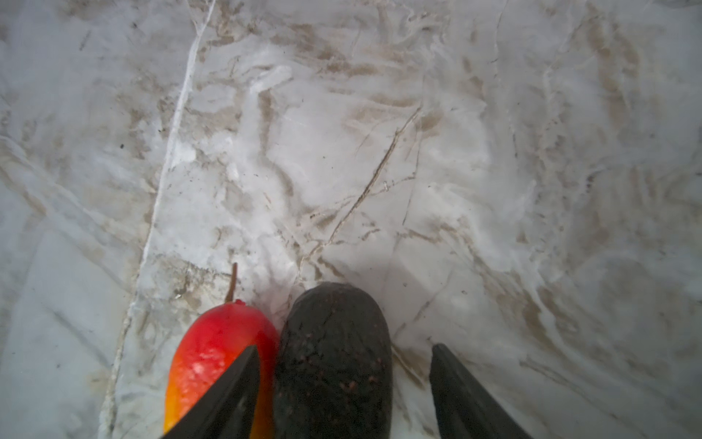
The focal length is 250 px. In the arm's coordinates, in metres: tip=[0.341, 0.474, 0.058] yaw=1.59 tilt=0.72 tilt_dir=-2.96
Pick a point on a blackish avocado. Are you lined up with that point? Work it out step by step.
Blackish avocado: at (333, 353)
Where the gripper would land if lowered straight down: (343, 357)
Gap right in the image ≈ -0.001 m
Gap up in the image ≈ 0.005 m
Image right, in the arm's axes = (cos(yaw), sin(yaw)) = (cos(1.59), sin(1.59)) = (-0.019, 1.000)
Image up, in the arm's axes = (-sin(yaw), cos(yaw)) = (-1.000, -0.019)
Move = gap right · image right + gap up · image up = -0.001 · (-0.019, 1.000) + 0.005 · (-1.000, -0.019) = (-0.005, -0.001) m
New position = tip + move = (0.341, 0.474) + (-0.005, -0.001) = (0.336, 0.473) m
Distance to move = √((-0.005)² + (-0.001)²) = 0.005 m
Lined up (within 0.02 m)? 0.005 < 0.02, so yes
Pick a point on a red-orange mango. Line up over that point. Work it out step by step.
Red-orange mango: at (212, 349)
Where the gripper would land if lowered straight down: (343, 357)
Gap right in the image ≈ -0.051 m
Gap up in the image ≈ 0.003 m
Image right, in the arm's axes = (cos(yaw), sin(yaw)) = (cos(1.59), sin(1.59)) = (-0.019, 1.000)
Image up, in the arm's axes = (-sin(yaw), cos(yaw)) = (-1.000, -0.019)
Move = gap right · image right + gap up · image up = -0.051 · (-0.019, 1.000) + 0.003 · (-1.000, -0.019) = (-0.002, -0.051) m
New position = tip + move = (0.341, 0.474) + (-0.002, -0.051) = (0.339, 0.423) m
Distance to move = √((-0.002)² + (-0.051)²) = 0.051 m
Lined up before moving (within 0.02 m)? 0.051 ≥ 0.02, so no
